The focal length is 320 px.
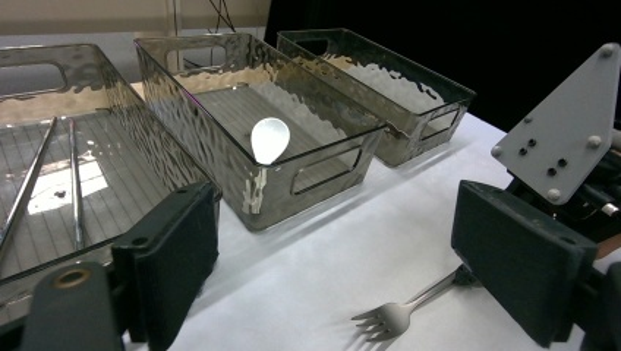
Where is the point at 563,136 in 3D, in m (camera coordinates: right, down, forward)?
(0.145, -0.022, 0.180)

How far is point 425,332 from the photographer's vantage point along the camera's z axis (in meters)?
0.233

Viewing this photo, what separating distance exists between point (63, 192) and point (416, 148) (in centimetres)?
36.9

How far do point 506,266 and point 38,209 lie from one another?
313 mm

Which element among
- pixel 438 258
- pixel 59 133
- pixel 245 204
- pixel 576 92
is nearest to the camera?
pixel 576 92

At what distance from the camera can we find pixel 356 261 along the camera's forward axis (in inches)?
10.74

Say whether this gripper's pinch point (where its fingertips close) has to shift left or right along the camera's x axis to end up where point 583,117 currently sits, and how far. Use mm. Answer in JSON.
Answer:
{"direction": "right", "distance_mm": 140}

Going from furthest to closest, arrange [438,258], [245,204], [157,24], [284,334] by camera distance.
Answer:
[157,24] > [438,258] > [245,204] > [284,334]

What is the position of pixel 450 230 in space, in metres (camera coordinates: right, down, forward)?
(0.143, 0.056, 0.324)

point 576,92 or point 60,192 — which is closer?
point 576,92

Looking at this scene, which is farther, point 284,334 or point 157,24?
point 157,24

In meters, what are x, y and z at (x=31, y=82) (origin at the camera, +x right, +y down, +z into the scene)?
(-0.290, -0.097, 0.328)

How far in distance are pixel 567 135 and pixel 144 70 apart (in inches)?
15.51

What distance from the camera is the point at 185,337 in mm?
201

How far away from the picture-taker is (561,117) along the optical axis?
18.1cm

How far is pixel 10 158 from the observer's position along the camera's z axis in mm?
284

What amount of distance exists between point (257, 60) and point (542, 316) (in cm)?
44.2

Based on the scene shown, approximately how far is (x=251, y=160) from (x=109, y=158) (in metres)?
0.169

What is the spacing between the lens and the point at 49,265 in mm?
134

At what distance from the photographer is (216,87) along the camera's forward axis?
0.454 m

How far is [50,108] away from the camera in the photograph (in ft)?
1.095

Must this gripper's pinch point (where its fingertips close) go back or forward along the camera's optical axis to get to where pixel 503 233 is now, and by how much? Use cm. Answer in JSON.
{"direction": "back", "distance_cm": 3.3}

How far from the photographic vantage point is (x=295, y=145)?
15.16 inches

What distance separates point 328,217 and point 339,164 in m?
0.086

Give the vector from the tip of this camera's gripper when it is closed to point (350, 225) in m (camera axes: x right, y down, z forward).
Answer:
(0.029, 0.040, 0.189)

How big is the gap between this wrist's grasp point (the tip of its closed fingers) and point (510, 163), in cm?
15.0
